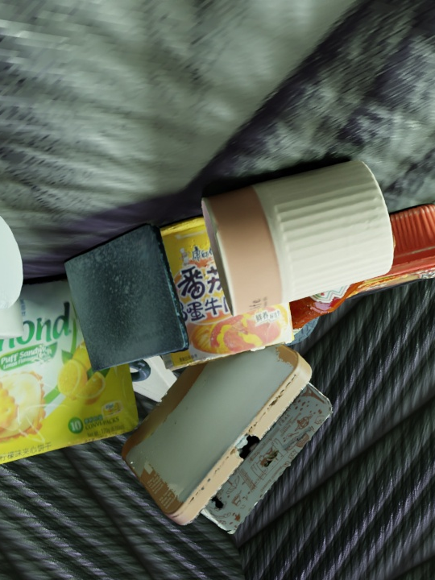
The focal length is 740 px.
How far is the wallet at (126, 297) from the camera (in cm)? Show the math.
Edge pixels: (109, 240), (141, 360)
Actual size ~ 9.8 cm
Size in pixels = sqrt((141 - 109)**2 + (360 - 240)**2) = 124 px
Distance from the camera = focal length * actual size / size in pixels = 740 * 9.8 / 124 = 58.5 cm
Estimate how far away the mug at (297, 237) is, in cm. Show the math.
Edge pixels: (214, 258), (388, 211)
Actual size ~ 12.2 cm
Size in pixels = sqrt((388 - 214)**2 + (258 - 211)**2) = 180 px
Distance from the camera = focal length * actual size / size in pixels = 740 * 12.2 / 180 = 50.2 cm
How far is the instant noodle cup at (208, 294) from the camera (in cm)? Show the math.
Edge pixels: (199, 217), (199, 362)
Actual size ~ 12.1 cm
Size in pixels = 362 - 217 = 145 px
Distance from the camera = focal length * actual size / size in pixels = 740 * 12.1 / 145 = 61.8 cm
